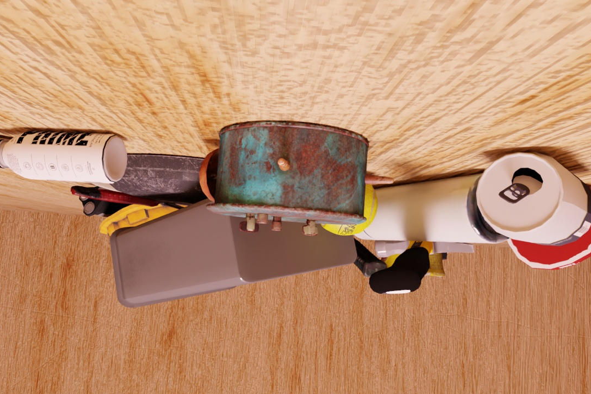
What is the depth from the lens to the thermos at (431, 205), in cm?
55.5
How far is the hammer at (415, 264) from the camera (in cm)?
54.1
